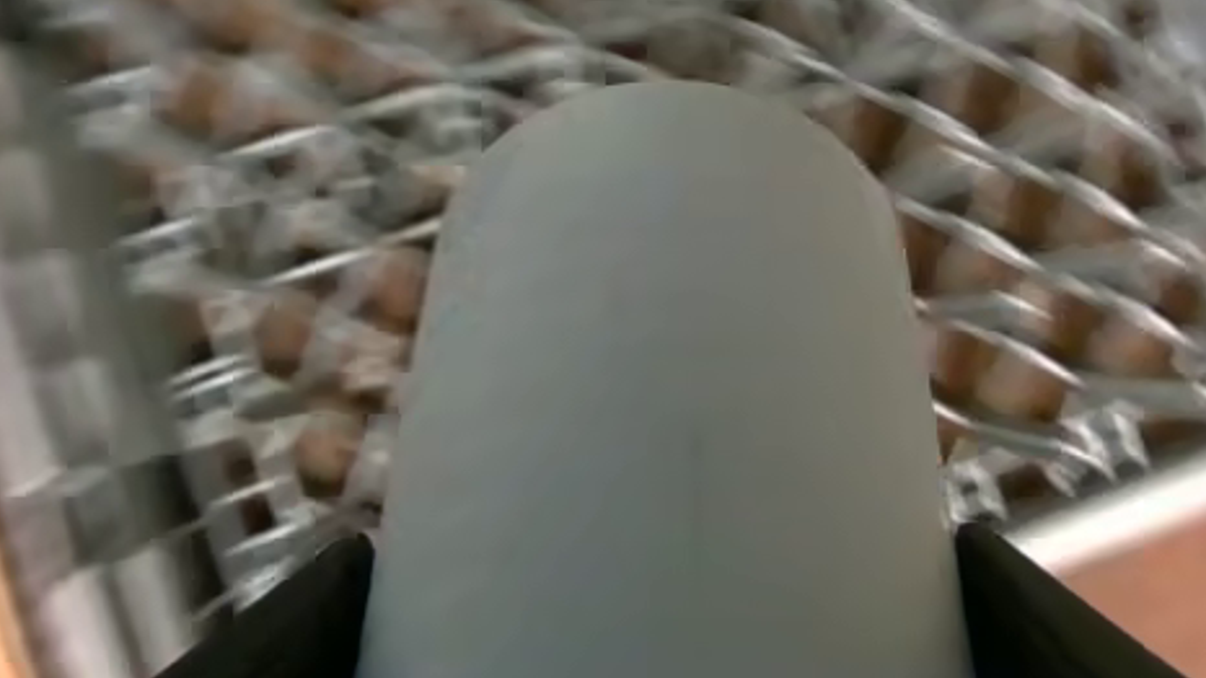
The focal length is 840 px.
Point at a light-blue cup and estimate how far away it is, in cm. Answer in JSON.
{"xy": [661, 301], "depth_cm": 8.2}
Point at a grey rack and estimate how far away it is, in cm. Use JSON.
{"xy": [208, 172], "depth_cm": 34.7}
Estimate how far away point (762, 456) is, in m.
0.075
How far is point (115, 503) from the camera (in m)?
0.288
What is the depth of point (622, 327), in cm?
8.1
